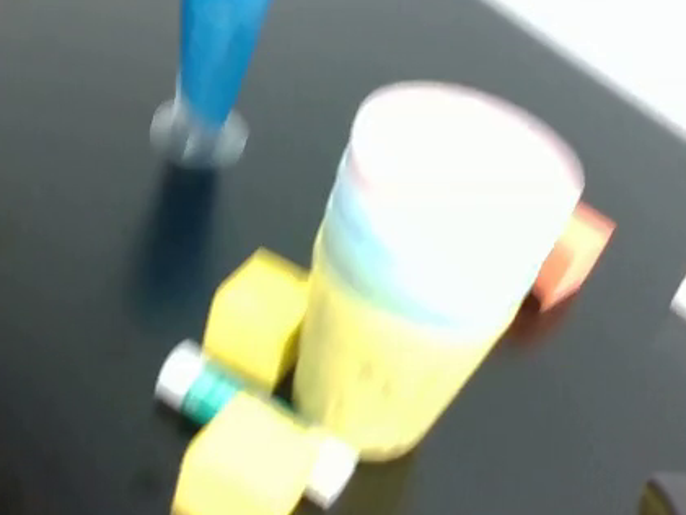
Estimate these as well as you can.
1. The point at x=287, y=181 — depth? Tell me briefly.
That's 49.1 cm.
2. depth of the point at x=303, y=129
Tell me briefly.
Looks like 52.7 cm.
3. The point at x=261, y=101 or the point at x=419, y=422: which one is farther away from the camera? Tell me briefly.
The point at x=261, y=101 is deeper.
4. How far from the camera would you say the point at x=139, y=271 is? Tell me briefly.
Estimated at 41.7 cm.
5. The point at x=590, y=494 is how far from the camera? Tell me briefly.
Estimated at 39.0 cm.
6. Can you estimate how far the point at x=419, y=422 is from the point at x=303, y=129? Tell me briefly.
That's roughly 21.3 cm.
